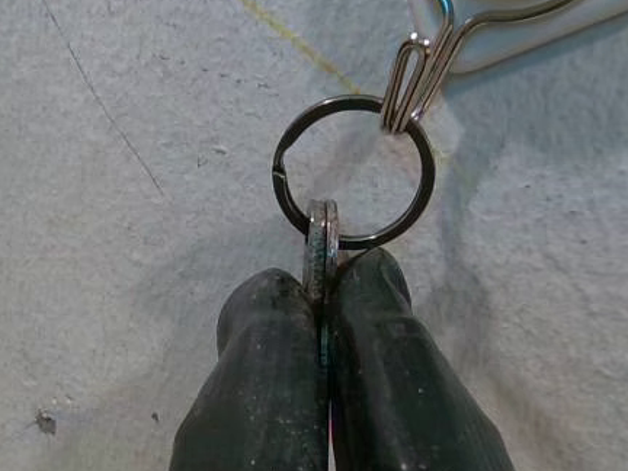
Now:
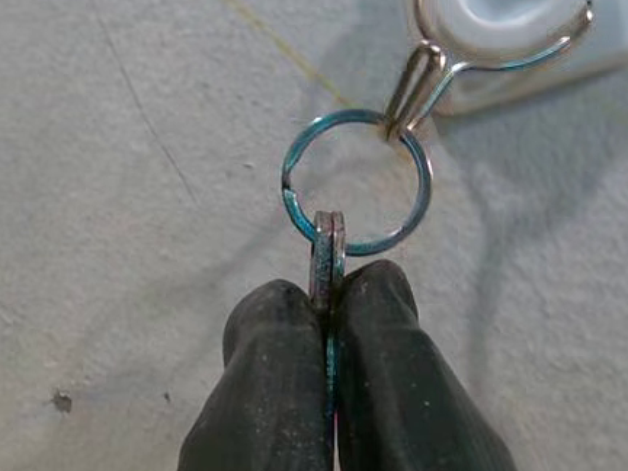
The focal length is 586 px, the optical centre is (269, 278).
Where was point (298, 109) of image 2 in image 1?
[273, 78]
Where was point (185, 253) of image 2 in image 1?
[158, 256]
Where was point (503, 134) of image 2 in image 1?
[526, 92]
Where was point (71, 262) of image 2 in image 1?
[38, 271]
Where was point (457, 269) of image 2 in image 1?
[476, 262]
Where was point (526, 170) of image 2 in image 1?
[558, 136]
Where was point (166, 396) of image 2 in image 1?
[154, 416]
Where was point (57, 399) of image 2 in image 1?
[40, 420]
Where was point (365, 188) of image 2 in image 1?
[358, 169]
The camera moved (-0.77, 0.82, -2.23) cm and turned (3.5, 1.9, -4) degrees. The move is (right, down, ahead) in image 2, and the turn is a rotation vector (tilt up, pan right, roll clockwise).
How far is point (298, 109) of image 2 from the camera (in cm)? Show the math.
In image 1: (273, 78)
Lens distortion: small
With the camera's turn undone = (273, 78) rotated by (-3.5, -1.9, 4) degrees = (266, 117)
Shift in x = 266 - 298 = -32 px
Pixels from centre = 266 - 269 = -3 px
Depth = (focal length * move right - pixels from centre * move ahead) / shift = (586 * (-0.77) - (-3) * (-2.23)) / (-32) = (-451.22 - 6.69) / (-32) = -457.91 / (-32) = 14.3 cm
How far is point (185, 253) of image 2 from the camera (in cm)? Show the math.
In image 1: (158, 256)
Lens distortion: small
With the camera's turn undone = (158, 256) rotated by (-3.5, -1.9, 4) degrees = (138, 283)
Shift in x = 138 - 185 = -47 px
Pixels from centre = 138 - 269 = -131 px
Depth = (focal length * move right - pixels from centre * move ahead) / shift = (586 * (-0.77) - (-131) * (-2.23)) / (-47) = (-451.22 - 292.13) / (-47) = -743.35 / (-47) = 15.8 cm
